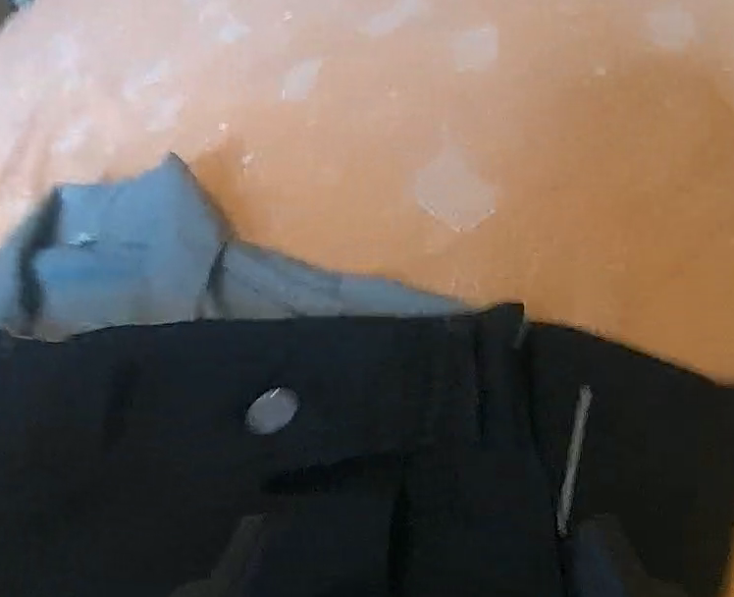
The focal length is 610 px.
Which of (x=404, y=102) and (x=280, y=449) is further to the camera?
(x=404, y=102)

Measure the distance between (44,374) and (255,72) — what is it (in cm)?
21.7

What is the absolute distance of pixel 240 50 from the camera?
369 mm

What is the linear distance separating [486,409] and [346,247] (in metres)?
0.091

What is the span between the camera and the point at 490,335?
6.84 inches

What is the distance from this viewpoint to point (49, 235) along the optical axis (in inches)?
11.59

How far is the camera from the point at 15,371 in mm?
210

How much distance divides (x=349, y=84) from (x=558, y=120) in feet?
0.373

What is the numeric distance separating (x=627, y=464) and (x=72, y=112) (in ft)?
1.499

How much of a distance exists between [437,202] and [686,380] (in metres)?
0.112

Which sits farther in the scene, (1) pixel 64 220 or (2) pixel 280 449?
(1) pixel 64 220

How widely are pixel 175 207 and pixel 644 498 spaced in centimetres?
22.0

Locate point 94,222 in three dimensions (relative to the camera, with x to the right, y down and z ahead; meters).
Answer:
(-0.138, -0.042, 0.283)

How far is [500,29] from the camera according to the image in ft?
0.925

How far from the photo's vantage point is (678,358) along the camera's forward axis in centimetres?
15.6

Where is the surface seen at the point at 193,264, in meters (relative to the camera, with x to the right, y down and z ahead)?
(-0.071, -0.015, 0.240)

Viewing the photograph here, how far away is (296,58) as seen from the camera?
1.092 feet

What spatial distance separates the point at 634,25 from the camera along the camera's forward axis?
0.820 feet

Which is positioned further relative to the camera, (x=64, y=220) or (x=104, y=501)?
(x=64, y=220)

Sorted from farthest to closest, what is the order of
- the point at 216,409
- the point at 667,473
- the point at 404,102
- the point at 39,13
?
the point at 39,13 > the point at 404,102 > the point at 216,409 > the point at 667,473

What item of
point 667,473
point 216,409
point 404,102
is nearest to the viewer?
point 667,473

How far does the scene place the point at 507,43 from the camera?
27.3 centimetres

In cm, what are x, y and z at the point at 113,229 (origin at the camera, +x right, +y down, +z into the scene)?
(-12.2, -3.6, 27.2)
